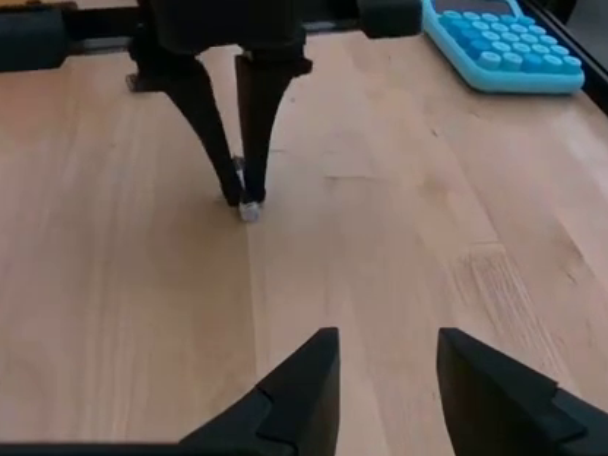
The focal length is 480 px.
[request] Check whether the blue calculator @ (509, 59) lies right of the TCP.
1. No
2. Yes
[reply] 2.
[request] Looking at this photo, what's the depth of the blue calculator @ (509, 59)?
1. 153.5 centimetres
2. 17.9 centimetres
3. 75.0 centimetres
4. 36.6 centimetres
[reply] 4.
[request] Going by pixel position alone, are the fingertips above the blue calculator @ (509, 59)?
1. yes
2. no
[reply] 2.
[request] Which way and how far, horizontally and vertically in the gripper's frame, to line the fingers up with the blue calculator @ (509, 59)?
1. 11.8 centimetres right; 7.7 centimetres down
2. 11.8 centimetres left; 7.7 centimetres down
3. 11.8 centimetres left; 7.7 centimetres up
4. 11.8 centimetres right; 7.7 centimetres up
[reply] 4.
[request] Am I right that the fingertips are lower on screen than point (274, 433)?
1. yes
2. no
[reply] 2.
